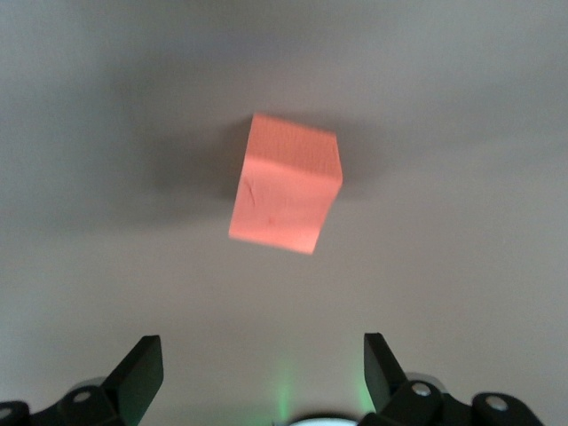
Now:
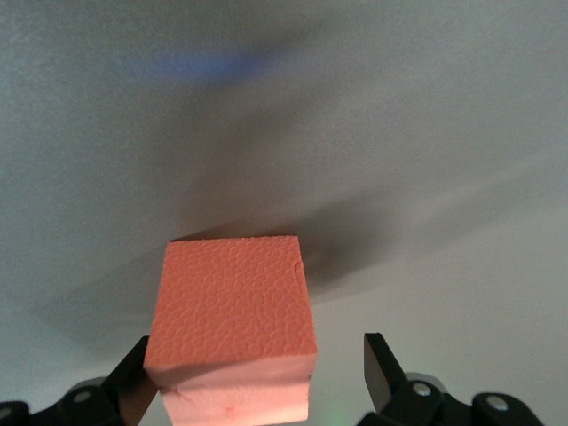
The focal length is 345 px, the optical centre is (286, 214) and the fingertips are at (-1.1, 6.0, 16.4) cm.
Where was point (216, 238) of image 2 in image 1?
[286, 119]
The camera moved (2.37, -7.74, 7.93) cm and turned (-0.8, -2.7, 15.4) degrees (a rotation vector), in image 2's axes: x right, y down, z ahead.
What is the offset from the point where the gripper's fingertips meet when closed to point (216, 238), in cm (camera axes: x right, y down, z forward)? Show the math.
Match in image 1: (286, 119)
Lens distortion: small
With the camera's turn undone = (286, 119) rotated by (0.8, 2.7, -15.4) degrees = (276, 115)
Shift in y = 115 − 238 = -123 px
Pixels from centre = 115 − 214 = -99 px
Depth = (focal length × move down − pixels from centre × move ahead) ÷ shift = (345 × (-7.74) − (-99) × 7.93) ÷ (-123) = (-2670.3 − (-785.07)) ÷ (-123) = -1885.23 ÷ (-123) = 15.3 cm
Right of the camera = (x − centre x) × depth ÷ focal length = (216 − 286) × 15.3 ÷ 345 = -3.1 cm
Down from the camera = (y − centre y) × depth ÷ focal length = (238 − 214) × 15.3 ÷ 345 = 1.1 cm
From the fingertips = (right, down, depth) − fingertips = (-3.1, 1.1, 15.3) − (-1.1, 6.0, 16.4) = (-2.0, -4.9, -1.1) cm
If I closed now, would that point be between the fingertips? no
